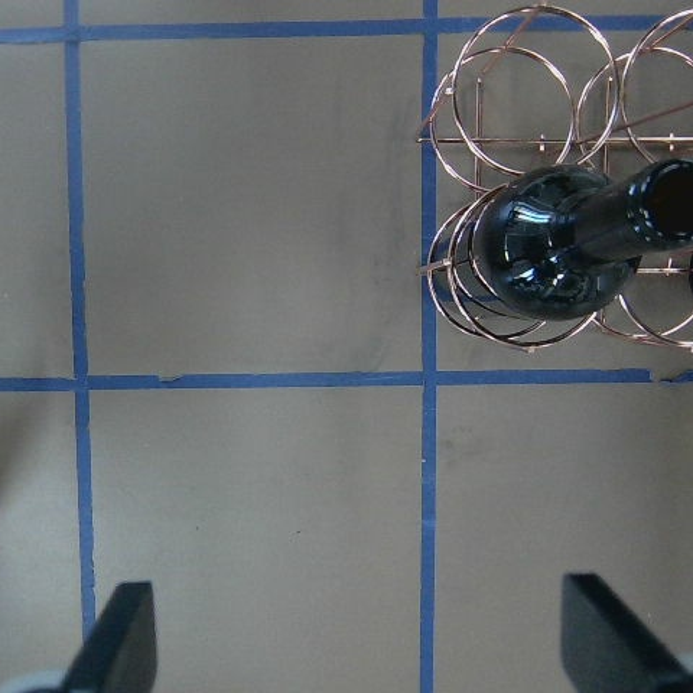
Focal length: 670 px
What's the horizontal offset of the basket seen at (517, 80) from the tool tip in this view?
right by 131 mm
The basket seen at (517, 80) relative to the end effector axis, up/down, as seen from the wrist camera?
up by 210 mm
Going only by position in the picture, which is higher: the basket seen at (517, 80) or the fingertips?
the basket seen at (517, 80)
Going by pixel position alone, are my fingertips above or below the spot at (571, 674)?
above
